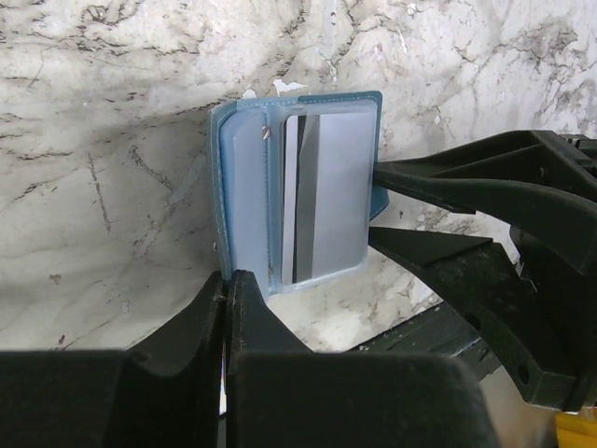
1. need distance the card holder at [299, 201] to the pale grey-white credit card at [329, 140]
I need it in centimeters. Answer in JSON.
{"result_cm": 3.3}
